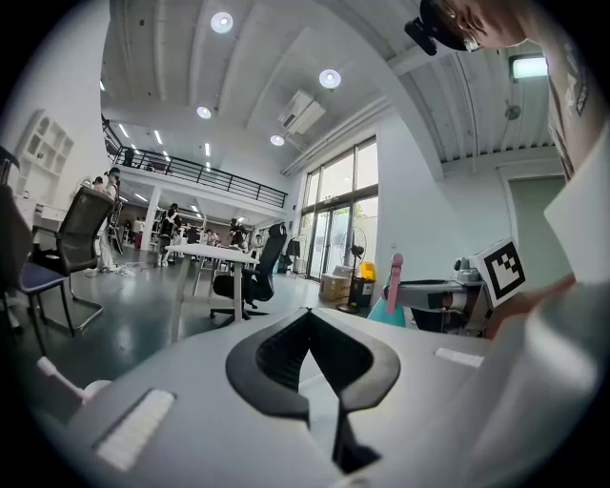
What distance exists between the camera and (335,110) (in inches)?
141.77

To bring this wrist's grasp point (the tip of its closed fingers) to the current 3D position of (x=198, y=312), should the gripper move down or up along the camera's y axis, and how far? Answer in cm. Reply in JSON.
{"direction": "down", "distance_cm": 70.8}

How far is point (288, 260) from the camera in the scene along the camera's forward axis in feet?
17.426

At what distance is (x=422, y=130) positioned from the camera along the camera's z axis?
1.084 metres

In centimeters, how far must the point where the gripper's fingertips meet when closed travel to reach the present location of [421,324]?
19.1

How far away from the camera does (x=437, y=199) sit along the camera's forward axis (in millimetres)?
1824

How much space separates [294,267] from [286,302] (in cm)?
314.3

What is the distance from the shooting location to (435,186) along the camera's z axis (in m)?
1.868

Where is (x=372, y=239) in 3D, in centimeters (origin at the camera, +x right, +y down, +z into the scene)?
(149.7, -6.3, 310.0)

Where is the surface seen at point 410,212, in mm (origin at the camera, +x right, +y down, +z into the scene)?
(1860, -545, 2223)

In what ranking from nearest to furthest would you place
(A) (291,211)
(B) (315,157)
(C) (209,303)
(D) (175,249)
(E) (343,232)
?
(D) (175,249)
(C) (209,303)
(E) (343,232)
(B) (315,157)
(A) (291,211)

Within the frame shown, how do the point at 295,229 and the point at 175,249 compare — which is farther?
the point at 295,229

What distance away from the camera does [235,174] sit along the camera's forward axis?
520.2 centimetres

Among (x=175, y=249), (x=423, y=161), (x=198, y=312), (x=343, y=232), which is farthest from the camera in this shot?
(x=343, y=232)

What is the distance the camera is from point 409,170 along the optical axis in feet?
7.455

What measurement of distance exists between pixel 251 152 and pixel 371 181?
16.850 feet

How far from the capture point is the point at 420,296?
14.3 cm

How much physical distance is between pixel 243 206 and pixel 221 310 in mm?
4801

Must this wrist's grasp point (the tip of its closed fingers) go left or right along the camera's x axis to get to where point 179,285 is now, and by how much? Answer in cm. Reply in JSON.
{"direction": "left", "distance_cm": 76.8}

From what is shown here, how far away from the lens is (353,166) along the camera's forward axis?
12.695ft

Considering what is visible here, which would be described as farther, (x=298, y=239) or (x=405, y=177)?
(x=298, y=239)

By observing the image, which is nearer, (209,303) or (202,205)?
(209,303)

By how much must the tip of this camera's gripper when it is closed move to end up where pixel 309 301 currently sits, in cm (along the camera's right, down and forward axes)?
(4.7, 100.9, 235.9)

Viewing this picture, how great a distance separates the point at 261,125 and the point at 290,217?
394.8cm

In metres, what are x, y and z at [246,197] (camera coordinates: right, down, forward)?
(-2.358, -1.767, 5.306)

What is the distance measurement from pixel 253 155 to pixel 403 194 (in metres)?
5.956

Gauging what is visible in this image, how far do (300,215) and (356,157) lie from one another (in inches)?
116.36
